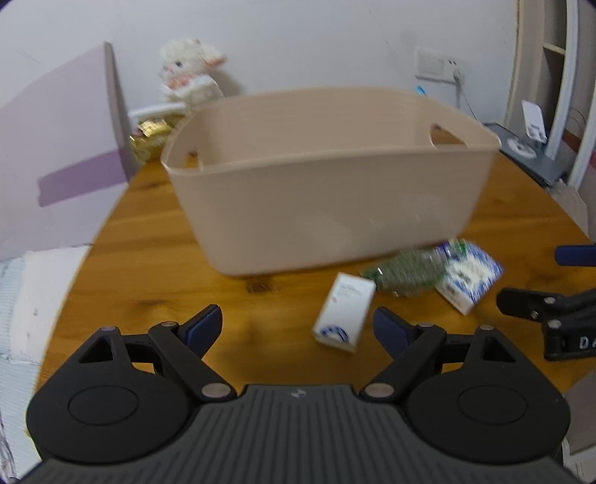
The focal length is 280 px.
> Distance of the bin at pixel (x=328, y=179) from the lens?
17.5 centimetres
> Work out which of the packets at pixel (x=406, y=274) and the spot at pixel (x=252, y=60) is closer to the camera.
The packets at pixel (x=406, y=274)
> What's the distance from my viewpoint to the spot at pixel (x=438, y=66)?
58.3 centimetres
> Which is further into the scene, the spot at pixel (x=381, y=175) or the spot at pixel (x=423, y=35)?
The spot at pixel (x=423, y=35)
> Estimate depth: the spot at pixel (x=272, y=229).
20.2 centimetres
